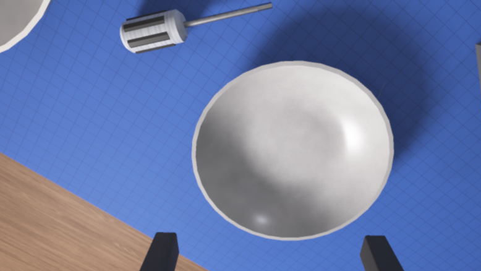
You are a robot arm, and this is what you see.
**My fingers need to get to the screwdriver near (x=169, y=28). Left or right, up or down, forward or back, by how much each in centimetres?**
6.4cm left; 7.2cm up; 12.1cm forward.

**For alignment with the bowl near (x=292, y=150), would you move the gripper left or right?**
Right.

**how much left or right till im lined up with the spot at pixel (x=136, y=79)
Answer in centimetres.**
10.0cm left.

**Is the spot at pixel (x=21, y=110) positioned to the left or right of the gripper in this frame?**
Left.

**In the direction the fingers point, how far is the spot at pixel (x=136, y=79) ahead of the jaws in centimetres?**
About 14.1cm.

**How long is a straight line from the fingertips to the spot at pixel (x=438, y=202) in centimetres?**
About 21.1cm.

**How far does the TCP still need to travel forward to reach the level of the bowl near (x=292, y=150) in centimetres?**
About 12.5cm.

